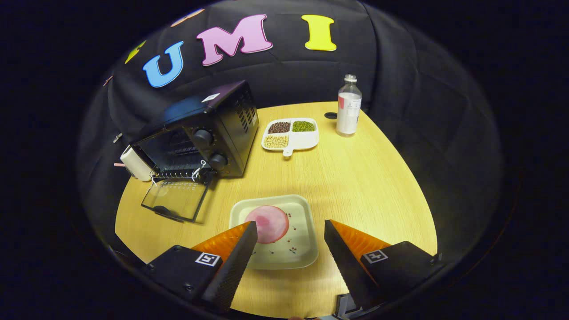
Guess how far pixel column 183, row 90 is from the lens.
(a) 24 cm (b) 52 cm
b

What distance is pixel column 336, row 154 from the camera at?
(a) 16 cm (b) 35 cm (c) 7 cm
b

Camera-to-pixel column 290, row 252 range?
(a) 13 cm (b) 20 cm (c) 8 cm (d) 5 cm
b

Pixel column 363, row 104 is how far from pixel column 290, row 252?
(a) 96 cm (b) 155 cm
a

Is pixel column 310, row 128 less than 70 cm away from where the picture was taken?
(a) No (b) Yes
b

Under 40 cm from the camera, pixel column 363, row 104?
(a) Yes (b) No
b

depth from camera for pixel column 289, row 112
(a) 55 cm (b) 26 cm
a

How far back from the lens is pixel column 220, row 147?
(a) 49 cm (b) 97 cm (c) 25 cm (d) 190 cm
c

